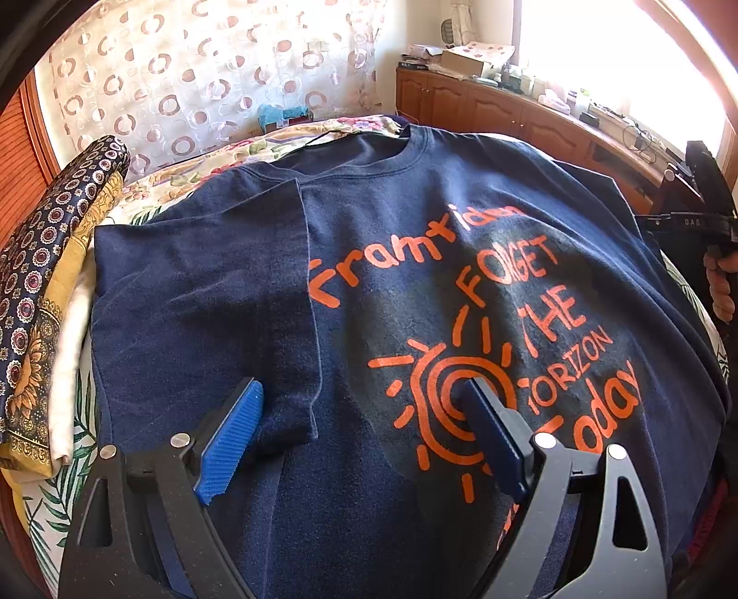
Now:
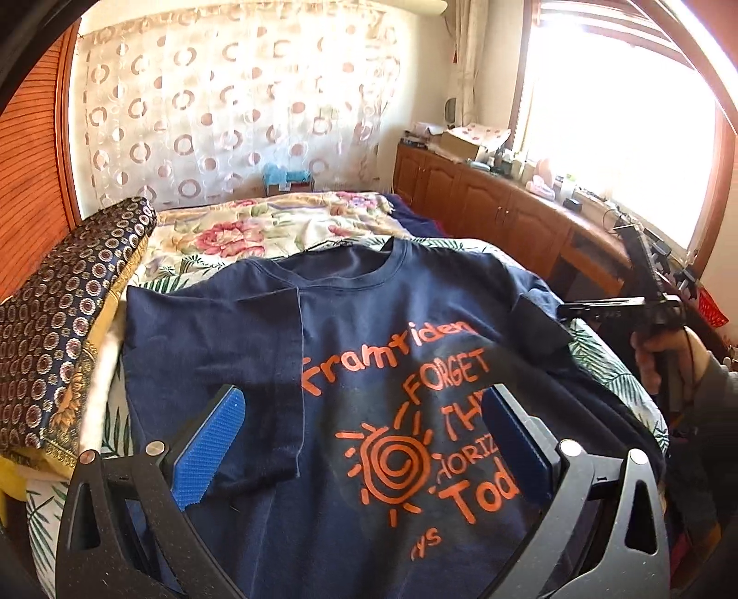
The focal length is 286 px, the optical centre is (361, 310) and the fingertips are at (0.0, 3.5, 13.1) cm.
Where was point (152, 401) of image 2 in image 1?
[119, 353]
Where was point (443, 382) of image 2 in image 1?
[510, 274]
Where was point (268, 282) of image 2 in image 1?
[261, 185]
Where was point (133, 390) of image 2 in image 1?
[99, 345]
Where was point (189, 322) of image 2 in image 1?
[166, 249]
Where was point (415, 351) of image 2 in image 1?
[465, 236]
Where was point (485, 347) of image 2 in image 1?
[547, 233]
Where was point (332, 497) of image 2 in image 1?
[371, 464]
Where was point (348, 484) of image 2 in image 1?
[395, 440]
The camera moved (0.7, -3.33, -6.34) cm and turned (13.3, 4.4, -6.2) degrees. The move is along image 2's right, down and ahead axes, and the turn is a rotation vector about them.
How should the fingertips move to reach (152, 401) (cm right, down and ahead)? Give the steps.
Match in image 1: (119, 353)
Lens distortion: too large to triangulate
Estimated depth ≈ 15.9 cm
Right of the camera ≈ -15.2 cm
Down from the camera ≈ 6.6 cm
Offset = (right, down, depth) − fingertips = (-15.2, 6.6, 15.9) − (0.0, 3.5, 13.1) = (-15.2, 3.1, 2.8) cm
Would the fingertips close on that exact spot? no
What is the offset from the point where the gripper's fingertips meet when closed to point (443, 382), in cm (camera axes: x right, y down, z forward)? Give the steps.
Match in image 1: (510, 274)
Lens distortion: too large to triangulate
Estimated depth ≈ 20.9 cm
Right of the camera ≈ 6.3 cm
Down from the camera ≈ 5.6 cm
Offset = (right, down, depth) − fingertips = (6.3, 5.6, 20.9) − (0.0, 3.5, 13.1) = (6.3, 2.1, 7.8) cm
Would the fingertips close on that exact spot? no
